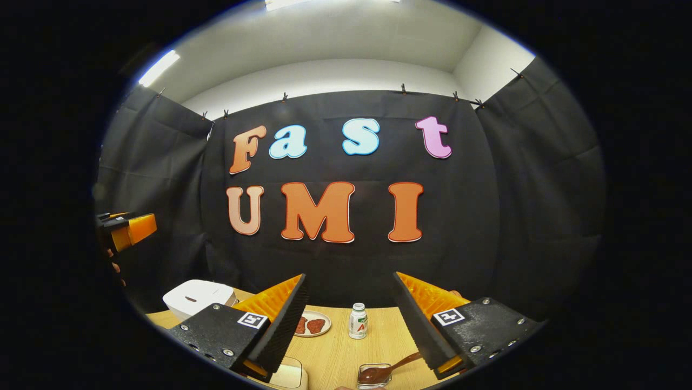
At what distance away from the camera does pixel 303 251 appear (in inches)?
30.69

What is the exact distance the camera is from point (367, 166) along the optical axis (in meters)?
0.809

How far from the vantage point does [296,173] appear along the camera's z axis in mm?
825

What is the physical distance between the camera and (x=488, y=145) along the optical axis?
777mm

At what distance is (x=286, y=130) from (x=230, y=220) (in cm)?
65.5

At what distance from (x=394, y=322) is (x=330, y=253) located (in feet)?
1.507

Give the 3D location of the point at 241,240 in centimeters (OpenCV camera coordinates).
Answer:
(-58.8, 26.6, 80.5)

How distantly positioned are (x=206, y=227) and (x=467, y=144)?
1.694 metres

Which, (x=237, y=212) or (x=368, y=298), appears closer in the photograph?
(x=368, y=298)

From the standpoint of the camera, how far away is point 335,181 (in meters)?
0.808

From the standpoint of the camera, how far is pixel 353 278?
2.436ft

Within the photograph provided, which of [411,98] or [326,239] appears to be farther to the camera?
[411,98]

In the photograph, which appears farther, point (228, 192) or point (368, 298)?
point (228, 192)

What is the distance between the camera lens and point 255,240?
2.626 feet

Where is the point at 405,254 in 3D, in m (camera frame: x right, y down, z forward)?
(0.265, 0.294, 0.728)

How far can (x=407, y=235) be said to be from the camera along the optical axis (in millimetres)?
738

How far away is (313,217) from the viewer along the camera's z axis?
79.0 cm

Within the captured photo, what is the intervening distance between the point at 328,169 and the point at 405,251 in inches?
22.25

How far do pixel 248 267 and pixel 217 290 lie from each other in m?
0.404

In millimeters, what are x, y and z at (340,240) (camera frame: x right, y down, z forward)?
(-33, 219, 769)

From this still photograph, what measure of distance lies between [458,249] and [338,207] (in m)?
0.635
